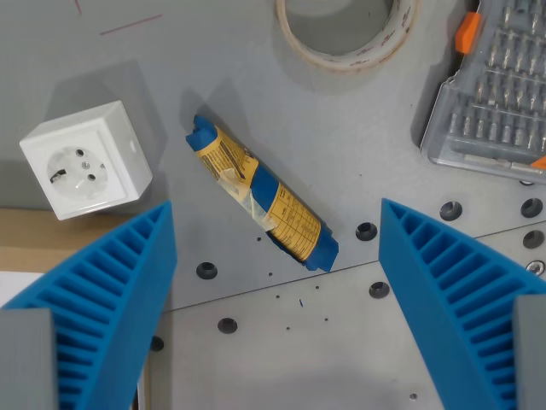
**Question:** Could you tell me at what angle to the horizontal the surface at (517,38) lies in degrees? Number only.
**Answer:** 2

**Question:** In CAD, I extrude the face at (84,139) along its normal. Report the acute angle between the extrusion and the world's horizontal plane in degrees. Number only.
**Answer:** 80

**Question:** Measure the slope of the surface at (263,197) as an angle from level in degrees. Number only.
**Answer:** 48

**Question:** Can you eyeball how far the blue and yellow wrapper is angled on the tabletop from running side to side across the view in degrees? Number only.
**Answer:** 46

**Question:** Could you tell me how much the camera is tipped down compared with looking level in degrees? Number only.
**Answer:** 65

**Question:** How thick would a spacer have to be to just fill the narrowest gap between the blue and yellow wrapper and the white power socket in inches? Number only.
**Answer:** 1.6

